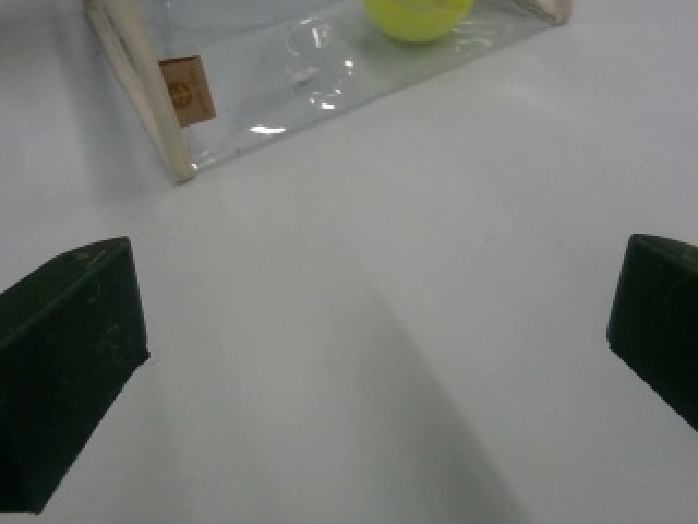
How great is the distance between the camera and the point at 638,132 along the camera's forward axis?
0.23 metres

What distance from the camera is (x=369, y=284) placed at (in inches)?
7.56

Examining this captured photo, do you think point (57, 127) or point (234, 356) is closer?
point (234, 356)

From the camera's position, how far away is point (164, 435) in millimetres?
163

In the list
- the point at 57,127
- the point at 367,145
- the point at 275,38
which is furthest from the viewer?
the point at 275,38

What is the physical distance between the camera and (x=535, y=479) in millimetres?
148

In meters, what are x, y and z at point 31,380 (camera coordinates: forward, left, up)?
(0.061, 0.042, -0.016)

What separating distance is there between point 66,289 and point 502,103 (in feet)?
0.77

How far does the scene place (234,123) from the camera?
0.26m

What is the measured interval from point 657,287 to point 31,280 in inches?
3.95

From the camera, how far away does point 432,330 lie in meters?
0.18

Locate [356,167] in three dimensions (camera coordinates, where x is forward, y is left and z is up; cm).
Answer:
(23.0, -0.4, 4.6)

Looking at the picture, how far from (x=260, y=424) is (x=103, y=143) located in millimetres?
183

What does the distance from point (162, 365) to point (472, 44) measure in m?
0.24

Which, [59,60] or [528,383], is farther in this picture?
[59,60]

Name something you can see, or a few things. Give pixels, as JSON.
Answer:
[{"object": "ball", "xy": [419, 16]}]

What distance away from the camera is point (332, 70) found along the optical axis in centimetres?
27.6

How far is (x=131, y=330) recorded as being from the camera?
8.5cm
